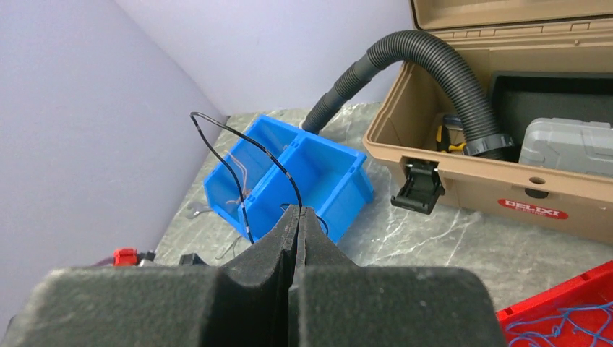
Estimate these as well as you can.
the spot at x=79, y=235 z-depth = 710 millimetres
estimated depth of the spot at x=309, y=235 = 102 millimetres
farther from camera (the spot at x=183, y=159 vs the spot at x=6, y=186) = The spot at x=183, y=159
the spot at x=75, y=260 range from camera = 712 millimetres
